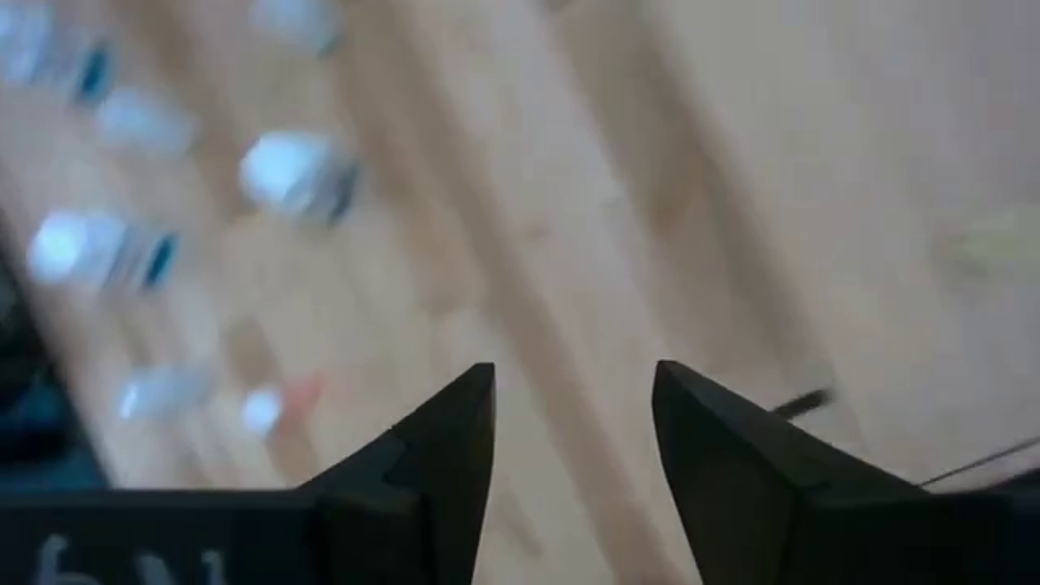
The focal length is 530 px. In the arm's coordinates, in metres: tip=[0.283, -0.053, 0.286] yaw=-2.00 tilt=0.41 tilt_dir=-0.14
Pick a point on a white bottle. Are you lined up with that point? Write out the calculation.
White bottle: at (99, 252)
Where the gripper would land: (587, 333)
Gap right in the picture ≈ -0.351 m
Gap up in the picture ≈ 0.057 m
Picture right, in the arm's axes = (cos(yaw), sin(yaw)) = (cos(-2.00), sin(-2.00)) = (-0.416, -0.909)
Picture up, in the arm's axes = (-sin(yaw), cos(yaw)) = (0.909, -0.416)
Move = gap right * picture right + gap up * picture up = -0.351 * (-0.416, -0.909) + 0.057 * (0.909, -0.416) = (0.198, 0.295) m
Goal = tip + move = (0.283, -0.053) + (0.198, 0.295) = (0.481, 0.242) m
Distance to move = sqrt(0.198^2 + 0.295^2) = 0.355 m
Lined up (within 0.02 m)? 0.355 >= 0.02, so no
